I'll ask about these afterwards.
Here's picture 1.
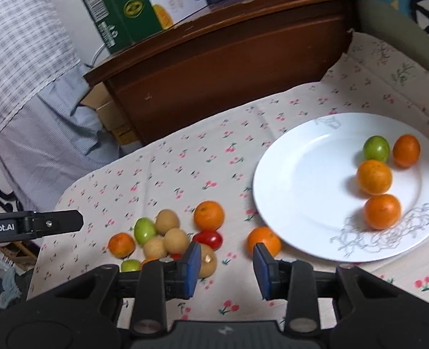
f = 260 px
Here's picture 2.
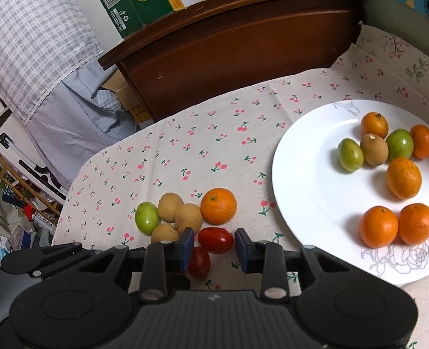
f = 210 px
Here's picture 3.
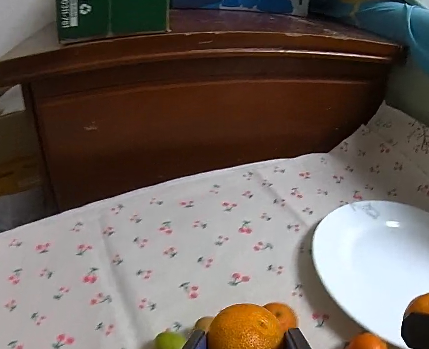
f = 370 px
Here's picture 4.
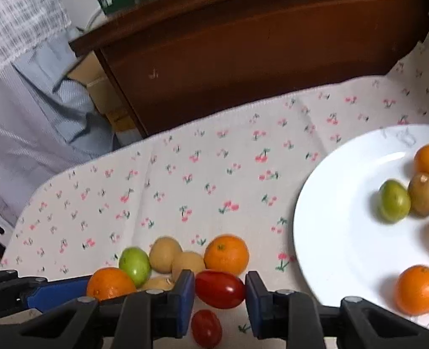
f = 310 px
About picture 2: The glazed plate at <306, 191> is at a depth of 16.2 cm.
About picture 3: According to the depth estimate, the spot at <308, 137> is 49.1 cm from the camera.
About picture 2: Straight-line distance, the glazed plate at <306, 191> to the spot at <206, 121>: 18.9 cm.
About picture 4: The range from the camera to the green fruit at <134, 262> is 23.5 cm.
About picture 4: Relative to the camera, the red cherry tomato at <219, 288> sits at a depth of 14.0 cm.
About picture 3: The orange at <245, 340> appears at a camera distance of 12.7 cm.
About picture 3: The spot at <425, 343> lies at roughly 13.9 cm from the camera.
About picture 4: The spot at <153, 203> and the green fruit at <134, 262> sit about 8.9 cm from each other.
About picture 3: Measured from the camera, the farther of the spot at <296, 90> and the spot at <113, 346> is the spot at <296, 90>.
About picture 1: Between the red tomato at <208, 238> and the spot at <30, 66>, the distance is 63.0 cm.
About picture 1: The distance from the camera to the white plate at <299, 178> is 27.0 cm.
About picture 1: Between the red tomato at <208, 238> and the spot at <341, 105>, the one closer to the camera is the red tomato at <208, 238>.
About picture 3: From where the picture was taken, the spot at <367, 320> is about 24.6 cm away.
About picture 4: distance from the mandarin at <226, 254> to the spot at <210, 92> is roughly 27.1 cm
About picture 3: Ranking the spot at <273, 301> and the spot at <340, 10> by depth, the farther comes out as the spot at <340, 10>.
